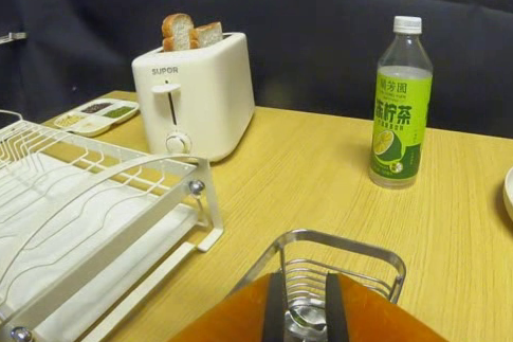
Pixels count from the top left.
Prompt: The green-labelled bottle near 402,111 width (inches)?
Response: 2.2 in

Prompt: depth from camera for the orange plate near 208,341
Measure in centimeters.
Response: 8.5 cm

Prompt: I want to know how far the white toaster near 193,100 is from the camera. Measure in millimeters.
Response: 393 mm

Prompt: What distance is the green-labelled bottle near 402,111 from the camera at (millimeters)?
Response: 344 mm

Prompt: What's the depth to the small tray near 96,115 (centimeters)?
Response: 57.6 cm

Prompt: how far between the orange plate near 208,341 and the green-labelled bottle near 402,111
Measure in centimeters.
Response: 30.6 cm

